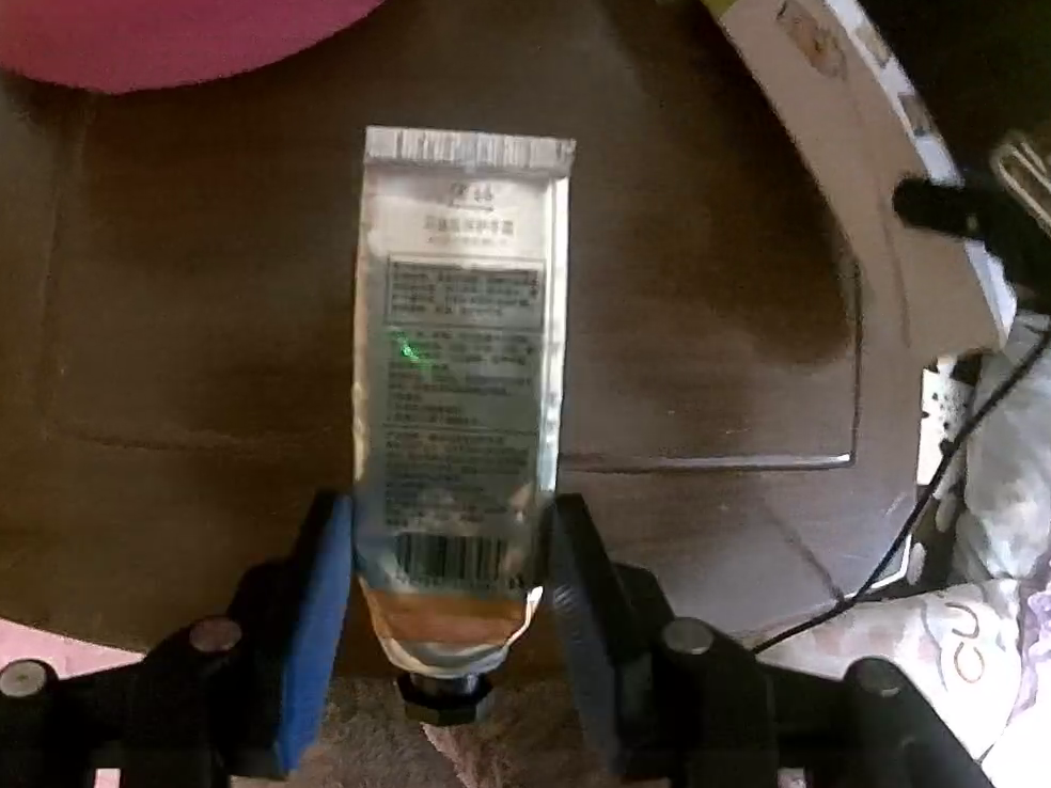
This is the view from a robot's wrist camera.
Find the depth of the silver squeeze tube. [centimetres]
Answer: 11.5
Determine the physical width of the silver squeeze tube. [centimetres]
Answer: 3.7
